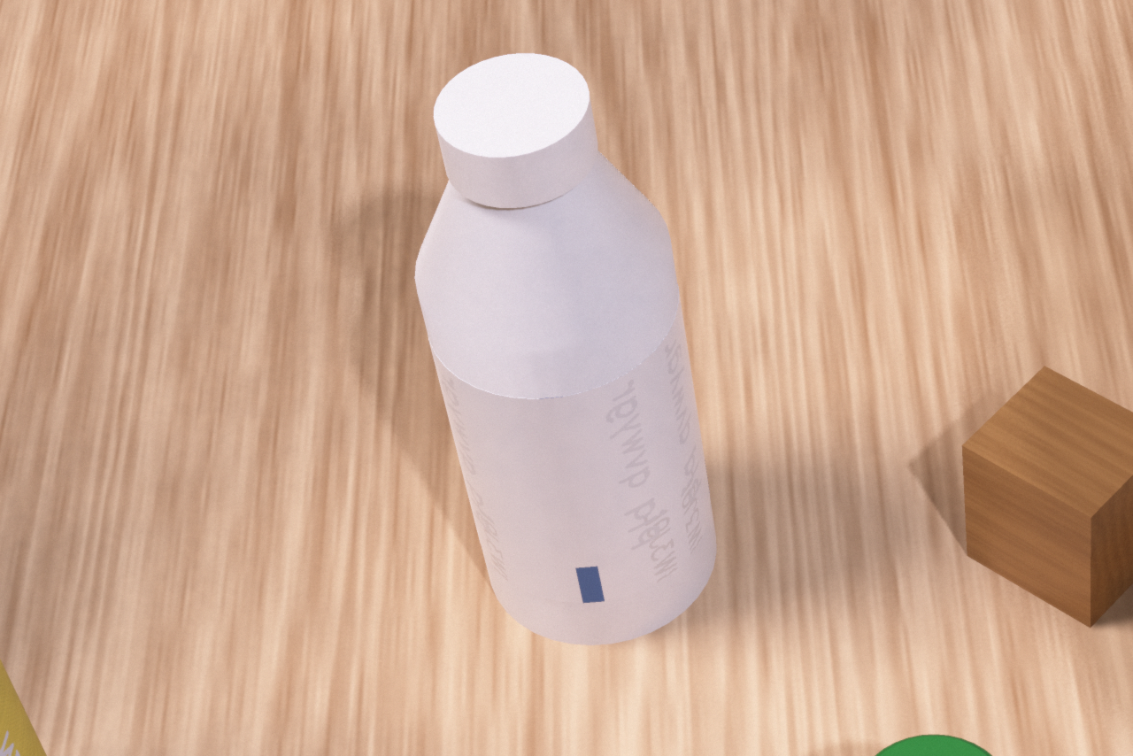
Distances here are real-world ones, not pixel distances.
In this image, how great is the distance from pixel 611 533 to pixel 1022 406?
0.09 m

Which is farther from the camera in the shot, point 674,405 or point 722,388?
point 722,388

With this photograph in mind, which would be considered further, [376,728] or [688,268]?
[688,268]

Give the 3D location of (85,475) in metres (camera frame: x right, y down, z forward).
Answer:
(-0.116, 0.024, 0.637)

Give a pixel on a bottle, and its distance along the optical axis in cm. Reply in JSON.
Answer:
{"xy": [563, 361], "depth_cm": 51.5}

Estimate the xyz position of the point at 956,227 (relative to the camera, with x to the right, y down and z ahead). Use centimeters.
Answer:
(9.7, -3.7, 65.4)

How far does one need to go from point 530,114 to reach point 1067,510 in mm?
141

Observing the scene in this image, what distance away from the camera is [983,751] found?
0.48 meters

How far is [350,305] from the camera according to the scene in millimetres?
665

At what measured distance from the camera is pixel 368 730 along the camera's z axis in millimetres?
572

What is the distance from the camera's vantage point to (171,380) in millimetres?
655

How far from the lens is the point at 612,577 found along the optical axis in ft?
1.85

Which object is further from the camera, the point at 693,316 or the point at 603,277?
the point at 693,316

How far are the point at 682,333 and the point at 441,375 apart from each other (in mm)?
50

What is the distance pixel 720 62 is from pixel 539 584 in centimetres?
19.8

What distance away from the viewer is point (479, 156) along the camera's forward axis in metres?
0.49

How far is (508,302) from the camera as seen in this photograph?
1.673ft

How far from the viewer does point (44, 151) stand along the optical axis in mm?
724
